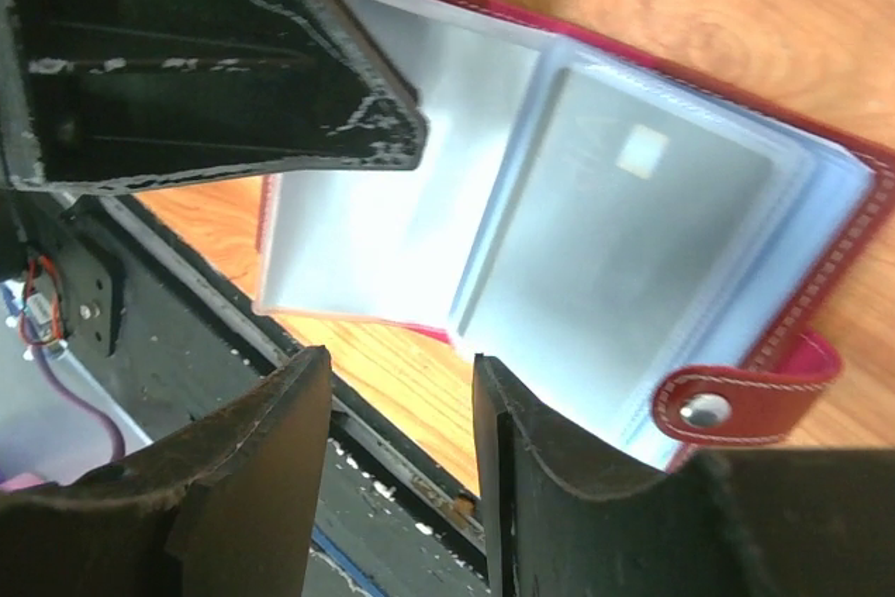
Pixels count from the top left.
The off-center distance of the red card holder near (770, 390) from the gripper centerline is 3.1 inches right.
